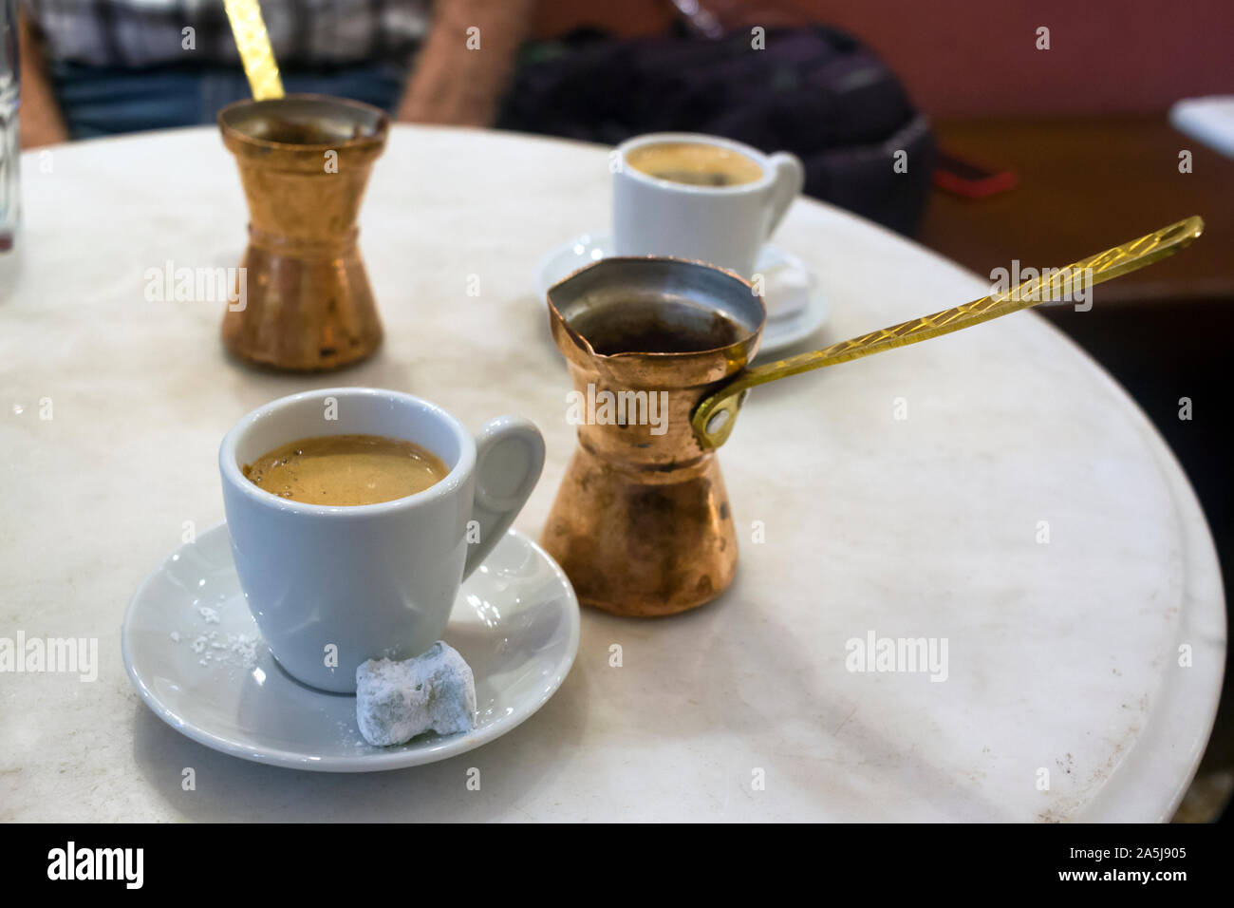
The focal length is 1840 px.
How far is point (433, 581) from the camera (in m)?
0.49
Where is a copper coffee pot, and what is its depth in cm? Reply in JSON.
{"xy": [703, 381], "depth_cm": 51.2}
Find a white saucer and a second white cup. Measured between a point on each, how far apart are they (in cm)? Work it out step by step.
White saucer: at (321, 724), depth ≈ 48.4 cm
Second white cup: at (702, 206), depth ≈ 67.9 cm
Difference in the image plane ≈ 19.6 cm
Depth difference = 67.9 - 48.4 = 19.5 cm
Total distance = sqrt(difference in the image plane^2 + depth difference^2) = sqrt(19.6^2 + 19.5^2) = 27.6 cm
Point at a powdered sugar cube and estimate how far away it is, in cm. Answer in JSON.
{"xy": [415, 695], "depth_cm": 47.4}
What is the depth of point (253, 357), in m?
0.66
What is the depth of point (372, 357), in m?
0.68
